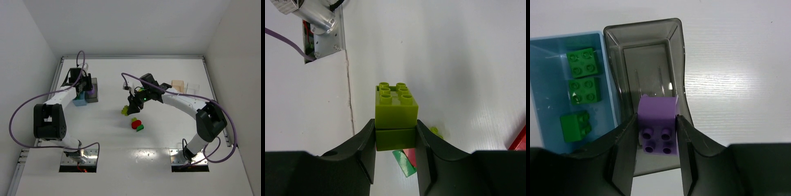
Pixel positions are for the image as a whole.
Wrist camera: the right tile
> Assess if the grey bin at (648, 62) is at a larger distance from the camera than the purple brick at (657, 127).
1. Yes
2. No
1. Yes
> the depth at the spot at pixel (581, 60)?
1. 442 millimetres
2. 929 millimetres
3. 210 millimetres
3. 210 millimetres
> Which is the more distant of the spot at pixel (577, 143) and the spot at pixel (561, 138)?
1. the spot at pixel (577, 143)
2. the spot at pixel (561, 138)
1. the spot at pixel (577, 143)
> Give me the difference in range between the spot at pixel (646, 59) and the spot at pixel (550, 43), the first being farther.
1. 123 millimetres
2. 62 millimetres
2. 62 millimetres
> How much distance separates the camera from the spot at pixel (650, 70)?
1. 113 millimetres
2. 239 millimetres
2. 239 millimetres
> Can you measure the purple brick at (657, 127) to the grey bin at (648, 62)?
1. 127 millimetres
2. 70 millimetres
1. 127 millimetres
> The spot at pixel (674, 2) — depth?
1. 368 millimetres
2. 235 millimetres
2. 235 millimetres
